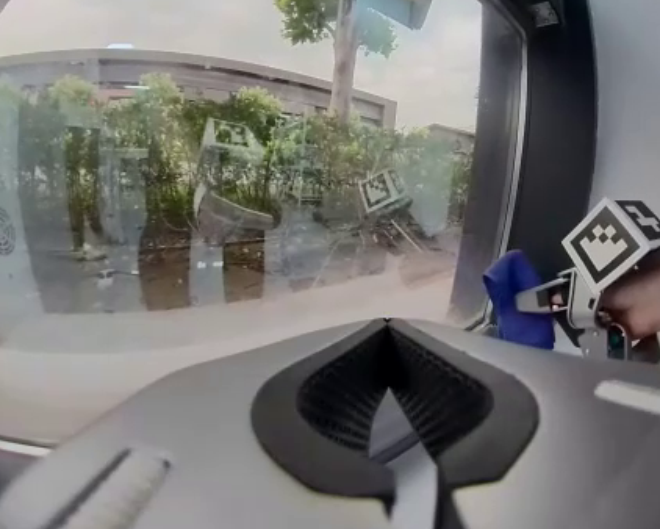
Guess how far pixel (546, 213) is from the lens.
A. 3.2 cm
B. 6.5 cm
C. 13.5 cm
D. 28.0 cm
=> D
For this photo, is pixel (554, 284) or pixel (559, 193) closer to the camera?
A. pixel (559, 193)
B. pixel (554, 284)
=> B
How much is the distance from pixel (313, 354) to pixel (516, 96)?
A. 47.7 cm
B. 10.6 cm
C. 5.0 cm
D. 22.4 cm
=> A
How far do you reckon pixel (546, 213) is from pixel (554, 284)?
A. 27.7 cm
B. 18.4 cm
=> B
